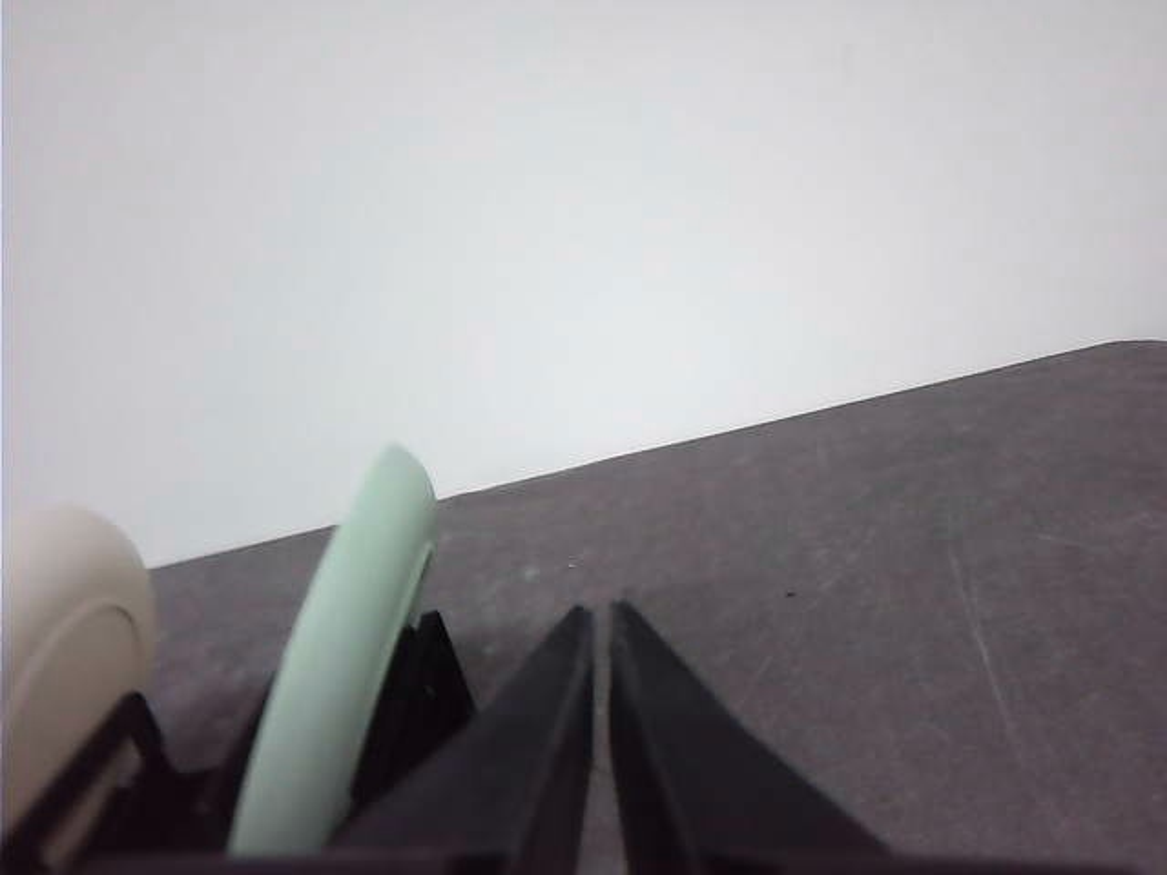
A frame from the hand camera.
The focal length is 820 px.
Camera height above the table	28 cm
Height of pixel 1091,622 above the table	0 cm
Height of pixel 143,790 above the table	3 cm
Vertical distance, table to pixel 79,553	15 cm
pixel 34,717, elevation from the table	11 cm
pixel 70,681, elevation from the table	11 cm
